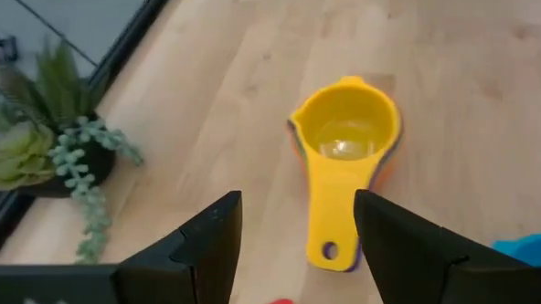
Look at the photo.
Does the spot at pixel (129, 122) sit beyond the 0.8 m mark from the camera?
no
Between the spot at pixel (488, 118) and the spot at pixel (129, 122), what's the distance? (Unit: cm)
36.6 cm
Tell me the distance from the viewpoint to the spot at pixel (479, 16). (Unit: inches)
12.6 in
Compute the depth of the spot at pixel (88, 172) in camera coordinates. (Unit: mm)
266 mm
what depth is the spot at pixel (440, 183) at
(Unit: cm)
23.6 cm
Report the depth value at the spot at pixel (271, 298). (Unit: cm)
21.8 cm
